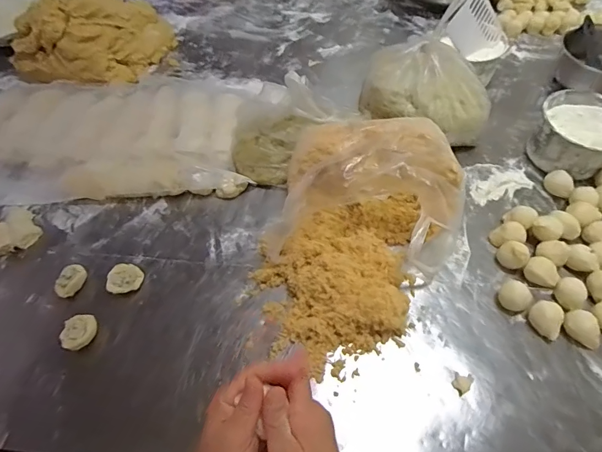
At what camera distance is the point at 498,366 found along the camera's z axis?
53.3 centimetres

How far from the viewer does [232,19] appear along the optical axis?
1.05 metres

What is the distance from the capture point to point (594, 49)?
2.670 ft

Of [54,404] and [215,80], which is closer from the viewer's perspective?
[54,404]

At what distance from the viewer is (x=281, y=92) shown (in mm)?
665

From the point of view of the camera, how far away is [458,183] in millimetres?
596

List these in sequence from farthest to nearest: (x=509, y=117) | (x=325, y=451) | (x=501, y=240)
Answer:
(x=509, y=117)
(x=501, y=240)
(x=325, y=451)

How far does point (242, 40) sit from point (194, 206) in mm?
524

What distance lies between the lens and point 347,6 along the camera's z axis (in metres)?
1.06

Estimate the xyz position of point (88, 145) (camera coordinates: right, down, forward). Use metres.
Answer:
(-0.411, -0.156, 0.741)

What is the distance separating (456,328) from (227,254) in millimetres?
378

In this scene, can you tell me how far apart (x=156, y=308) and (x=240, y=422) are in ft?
1.09

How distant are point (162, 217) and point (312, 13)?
28.69 inches

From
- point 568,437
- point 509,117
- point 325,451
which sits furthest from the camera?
point 509,117

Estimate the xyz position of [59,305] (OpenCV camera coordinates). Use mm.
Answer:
(-376, 123, 597)

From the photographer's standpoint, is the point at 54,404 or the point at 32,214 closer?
the point at 54,404

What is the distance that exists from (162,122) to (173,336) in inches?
16.54

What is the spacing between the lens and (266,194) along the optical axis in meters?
0.73

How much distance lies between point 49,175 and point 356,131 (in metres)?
0.58

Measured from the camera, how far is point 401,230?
636 mm

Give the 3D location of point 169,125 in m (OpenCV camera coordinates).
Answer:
(-0.259, -0.198, 0.754)

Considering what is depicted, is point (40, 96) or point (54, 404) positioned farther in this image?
point (40, 96)

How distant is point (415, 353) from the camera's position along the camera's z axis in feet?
1.79
